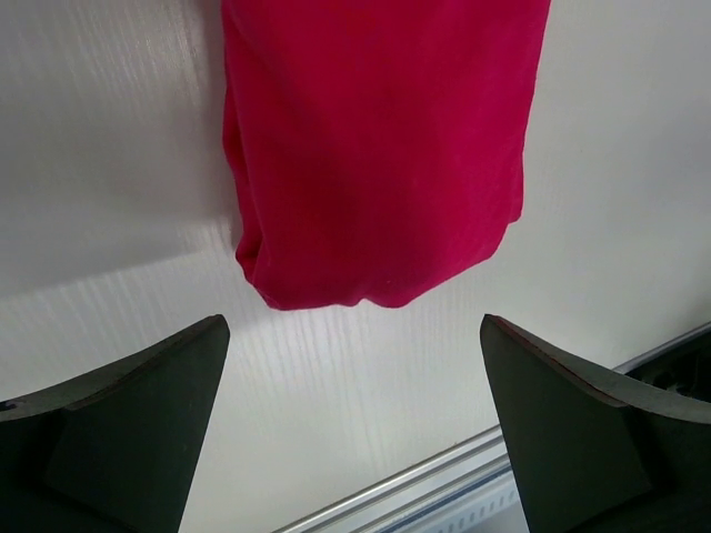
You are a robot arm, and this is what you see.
**Question:** Please report the distance between the lens and the crimson t-shirt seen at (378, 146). Round it. Reply in plain English.
**Answer:** Depth: 5 inches.

